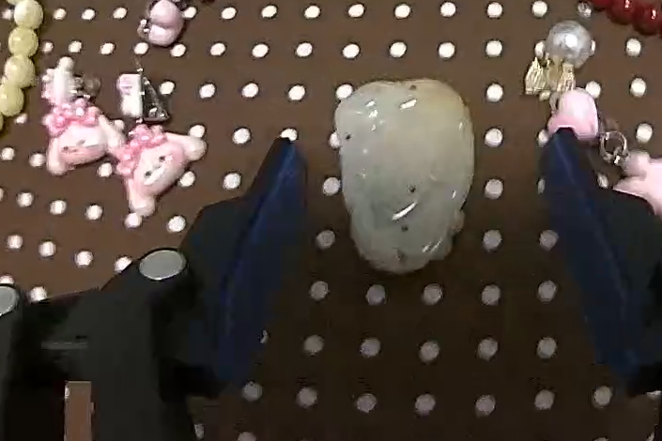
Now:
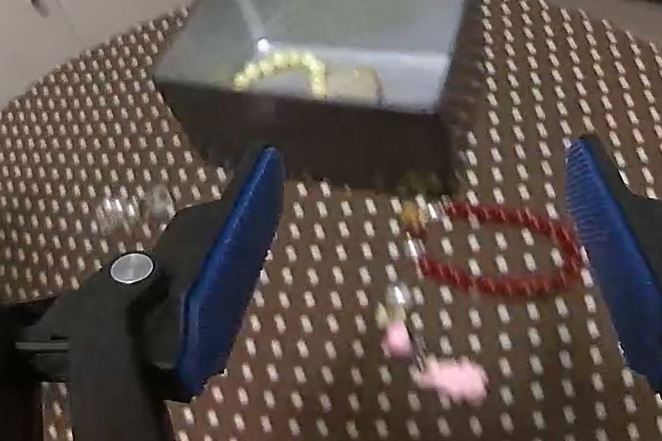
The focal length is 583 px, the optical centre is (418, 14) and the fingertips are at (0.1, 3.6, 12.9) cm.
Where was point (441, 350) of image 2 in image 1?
[635, 129]
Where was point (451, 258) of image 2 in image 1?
out of view
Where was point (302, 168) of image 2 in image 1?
out of view
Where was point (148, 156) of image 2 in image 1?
out of view
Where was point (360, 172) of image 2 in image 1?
out of view
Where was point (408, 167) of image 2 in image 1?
out of view
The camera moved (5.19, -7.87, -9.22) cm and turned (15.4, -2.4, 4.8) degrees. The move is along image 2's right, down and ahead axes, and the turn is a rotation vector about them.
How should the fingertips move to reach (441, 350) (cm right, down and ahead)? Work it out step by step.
Match in image 1: (635, 129)
Lens distortion: large, but it has little effect on this depth
Without the rotation = (635, 129) rotated by (-15.4, 2.4, -4.8) degrees = (702, 286)
Parallax in x = 702 - 441 = 261 px
Pixels from centre = 702 - 418 = 284 px
Depth = (focal length * move right - pixels from centre * move ahead) / parallax = (583 * 5.19 - 284 * (-9.22)) / 261 = (3025.77 - (-2618.48)) / 261 = 5644.25 / 261 = 21.6 cm
Right of the camera: about 0.9 cm
Down from the camera: about 14.2 cm
From the fingertips = (right, down, depth) - fingertips = (0.9, 14.2, 21.6) - (0.1, 3.6, 12.9) = (0.8, 10.6, 8.7) cm
Would closing now pinch that exact spot? no
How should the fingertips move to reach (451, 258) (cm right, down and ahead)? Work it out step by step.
Match in image 1: out of view, so can't triangulate
Depth by eye: about 24.1 cm
Right of the camera: about 1.4 cm
Down from the camera: about 10.8 cm
From the fingertips = (right, down, depth) - fingertips = (1.4, 10.8, 24.1) - (0.1, 3.6, 12.9) = (1.3, 7.2, 11.2) cm
Would closing now pinch that exact spot? no
